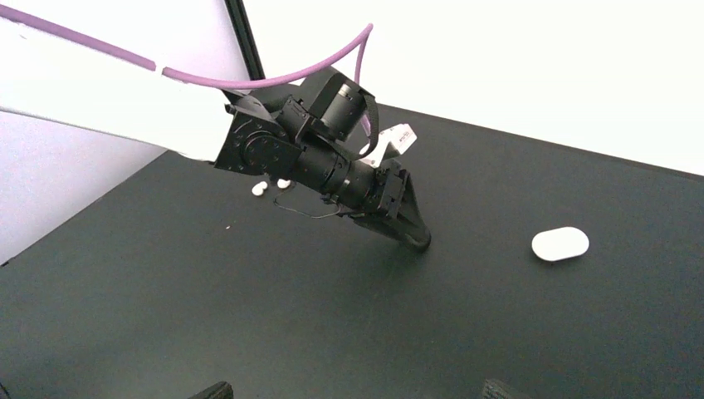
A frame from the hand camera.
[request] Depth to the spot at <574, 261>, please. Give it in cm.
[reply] 44.5 cm
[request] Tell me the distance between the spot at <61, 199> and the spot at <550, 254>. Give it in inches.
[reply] 31.4 in
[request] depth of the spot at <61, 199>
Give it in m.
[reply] 0.643 m
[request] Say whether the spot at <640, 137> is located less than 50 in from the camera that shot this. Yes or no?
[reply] yes
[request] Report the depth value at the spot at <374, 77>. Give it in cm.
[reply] 74.3 cm
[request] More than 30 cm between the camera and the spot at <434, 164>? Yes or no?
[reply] yes
